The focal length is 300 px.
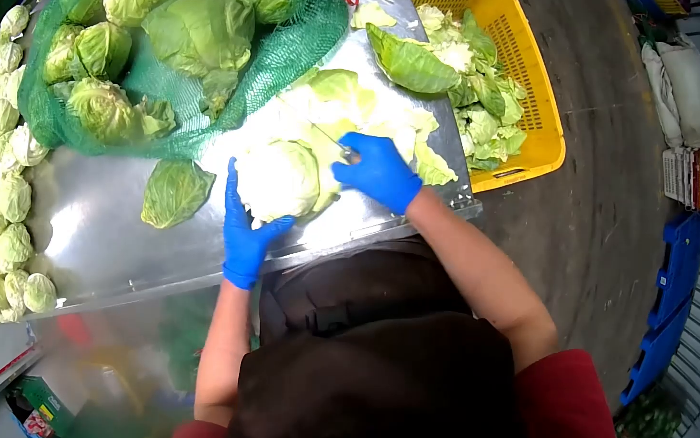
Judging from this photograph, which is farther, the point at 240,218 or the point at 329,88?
the point at 329,88

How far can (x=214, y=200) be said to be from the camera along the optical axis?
1.597 ft

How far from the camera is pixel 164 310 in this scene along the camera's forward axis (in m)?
1.200

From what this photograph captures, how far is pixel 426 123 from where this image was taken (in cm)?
45.7

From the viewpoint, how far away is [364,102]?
1.492 ft

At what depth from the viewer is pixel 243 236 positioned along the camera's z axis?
0.369 m

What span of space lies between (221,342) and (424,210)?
1.024ft

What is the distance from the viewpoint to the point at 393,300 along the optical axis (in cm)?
34.0

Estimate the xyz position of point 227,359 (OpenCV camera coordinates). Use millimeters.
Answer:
(-154, 183, 327)

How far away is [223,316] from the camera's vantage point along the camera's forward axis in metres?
0.353

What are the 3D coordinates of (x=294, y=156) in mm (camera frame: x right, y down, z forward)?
(-69, -80, 363)

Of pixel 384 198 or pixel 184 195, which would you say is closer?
pixel 384 198

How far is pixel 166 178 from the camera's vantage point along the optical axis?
42.6 centimetres

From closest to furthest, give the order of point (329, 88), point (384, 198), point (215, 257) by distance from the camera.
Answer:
1. point (384, 198)
2. point (329, 88)
3. point (215, 257)

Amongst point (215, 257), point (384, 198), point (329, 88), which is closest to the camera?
point (384, 198)

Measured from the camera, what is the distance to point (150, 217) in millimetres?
440

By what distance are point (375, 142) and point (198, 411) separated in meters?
0.428

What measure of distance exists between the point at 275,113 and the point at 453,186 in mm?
326

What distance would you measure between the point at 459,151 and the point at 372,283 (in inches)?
11.19

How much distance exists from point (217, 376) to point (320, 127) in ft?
1.286

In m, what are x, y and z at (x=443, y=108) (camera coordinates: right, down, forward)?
(0.163, -0.188, 0.463)

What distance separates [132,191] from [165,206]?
13.0 cm
